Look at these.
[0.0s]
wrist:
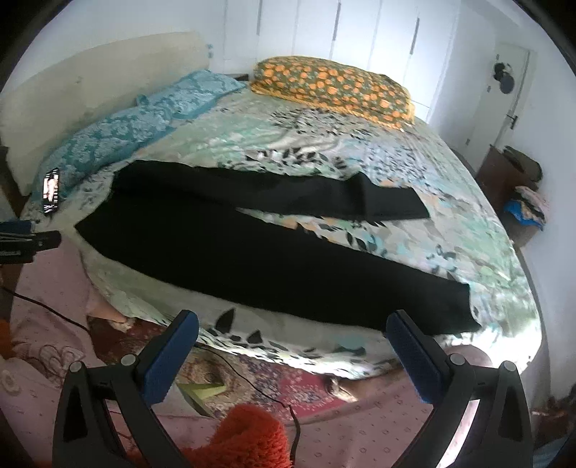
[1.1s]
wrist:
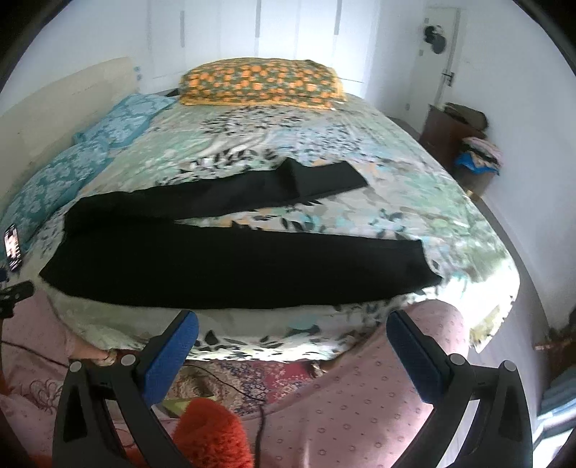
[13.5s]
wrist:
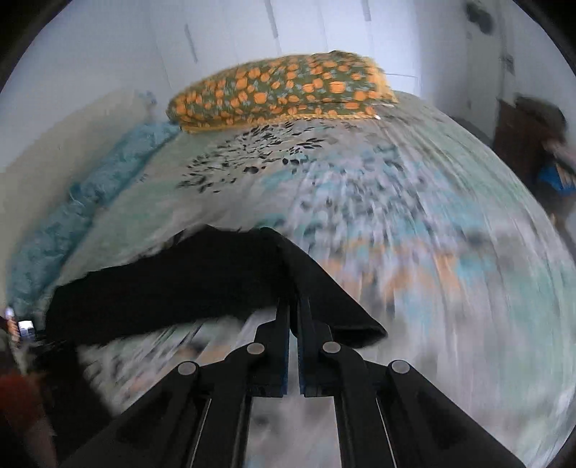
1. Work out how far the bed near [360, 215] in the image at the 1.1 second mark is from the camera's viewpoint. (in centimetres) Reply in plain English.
The bed near [360, 215] in the image at the 1.1 second mark lies at roughly 49.9 cm from the camera.
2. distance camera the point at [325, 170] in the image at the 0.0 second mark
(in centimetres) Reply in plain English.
The z-distance from the camera to the point at [325, 170] in the image at the 0.0 second mark is 63.9 cm.
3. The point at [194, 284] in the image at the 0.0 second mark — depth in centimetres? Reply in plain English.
The depth of the point at [194, 284] in the image at the 0.0 second mark is 34.3 cm.
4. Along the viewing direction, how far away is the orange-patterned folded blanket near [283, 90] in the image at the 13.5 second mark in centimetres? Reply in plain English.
Relative to the camera, the orange-patterned folded blanket near [283, 90] in the image at the 13.5 second mark sits at a depth of 66.0 cm.
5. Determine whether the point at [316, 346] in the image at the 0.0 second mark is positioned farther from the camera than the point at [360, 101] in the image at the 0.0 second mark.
Nope.
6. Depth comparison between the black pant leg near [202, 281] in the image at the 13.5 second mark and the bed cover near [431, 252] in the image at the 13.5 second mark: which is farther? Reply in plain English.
As for the black pant leg near [202, 281] in the image at the 13.5 second mark and the bed cover near [431, 252] in the image at the 13.5 second mark, the farther away is the black pant leg.
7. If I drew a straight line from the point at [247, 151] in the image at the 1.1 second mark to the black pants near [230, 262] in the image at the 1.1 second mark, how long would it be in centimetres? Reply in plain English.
The straight-line distance between the point at [247, 151] in the image at the 1.1 second mark and the black pants near [230, 262] in the image at the 1.1 second mark is 47.1 cm.
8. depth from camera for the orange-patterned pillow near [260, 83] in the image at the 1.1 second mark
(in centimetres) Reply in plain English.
The orange-patterned pillow near [260, 83] in the image at the 1.1 second mark appears at a camera distance of 95.5 cm.
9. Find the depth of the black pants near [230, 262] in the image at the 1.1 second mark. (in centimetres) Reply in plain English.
The distance between the lens and the black pants near [230, 262] in the image at the 1.1 second mark is 38.4 cm.
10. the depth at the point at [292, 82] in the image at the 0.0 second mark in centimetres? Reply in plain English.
The point at [292, 82] in the image at the 0.0 second mark appears at a camera distance of 98.1 cm.
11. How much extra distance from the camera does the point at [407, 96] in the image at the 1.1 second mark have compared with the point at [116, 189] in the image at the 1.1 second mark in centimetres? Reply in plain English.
The camera's distance to the point at [407, 96] in the image at the 1.1 second mark is greater than its distance to the point at [116, 189] in the image at the 1.1 second mark by 186.1 cm.
